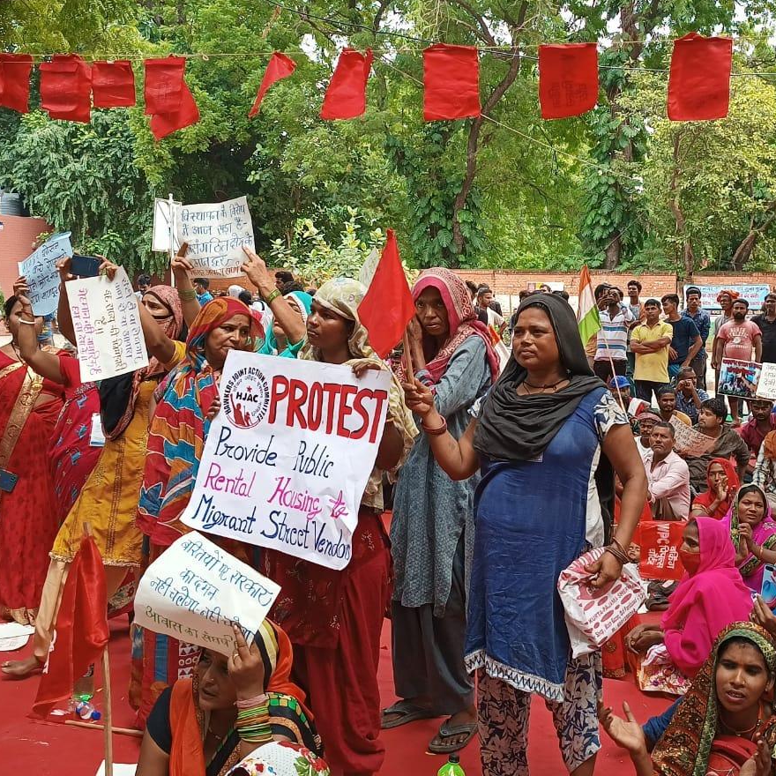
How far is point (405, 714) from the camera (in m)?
4.439
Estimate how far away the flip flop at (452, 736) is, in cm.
419.1
